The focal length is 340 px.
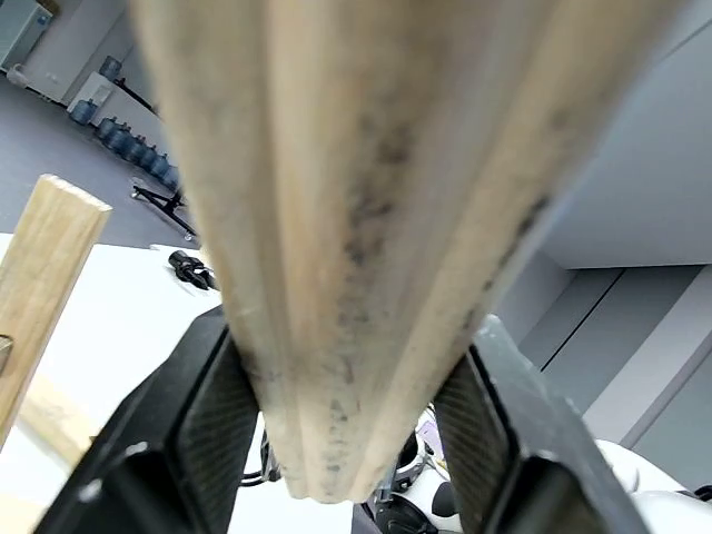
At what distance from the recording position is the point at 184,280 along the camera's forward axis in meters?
0.834

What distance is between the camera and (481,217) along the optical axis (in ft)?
0.133

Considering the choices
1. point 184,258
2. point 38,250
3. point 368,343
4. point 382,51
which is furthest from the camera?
point 184,258

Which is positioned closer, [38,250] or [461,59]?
[461,59]

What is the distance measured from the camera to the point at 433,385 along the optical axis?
69 mm

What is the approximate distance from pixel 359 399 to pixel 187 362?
1.33 inches

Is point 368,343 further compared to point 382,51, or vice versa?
point 368,343

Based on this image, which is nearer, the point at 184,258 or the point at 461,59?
the point at 461,59

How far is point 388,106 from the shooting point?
0.031 metres

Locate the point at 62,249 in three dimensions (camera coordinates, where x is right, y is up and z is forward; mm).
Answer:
(-204, 24, 235)

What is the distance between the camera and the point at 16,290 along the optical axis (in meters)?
0.224

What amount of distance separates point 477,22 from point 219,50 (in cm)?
2.2

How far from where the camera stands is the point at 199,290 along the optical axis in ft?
2.805

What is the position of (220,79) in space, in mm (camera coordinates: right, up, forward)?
(-13, 19, 32)

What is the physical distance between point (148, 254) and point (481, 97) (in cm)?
94.5

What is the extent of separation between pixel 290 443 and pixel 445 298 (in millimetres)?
63

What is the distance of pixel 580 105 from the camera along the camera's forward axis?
33 mm

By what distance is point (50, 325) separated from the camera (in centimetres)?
23.3

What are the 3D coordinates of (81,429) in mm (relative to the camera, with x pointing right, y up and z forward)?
(-273, -145, 335)

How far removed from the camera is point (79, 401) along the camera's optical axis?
373 mm

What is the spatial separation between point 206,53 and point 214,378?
0.050 metres

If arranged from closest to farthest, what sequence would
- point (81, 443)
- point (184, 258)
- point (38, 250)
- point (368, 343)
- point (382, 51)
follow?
point (382, 51) → point (368, 343) → point (38, 250) → point (81, 443) → point (184, 258)
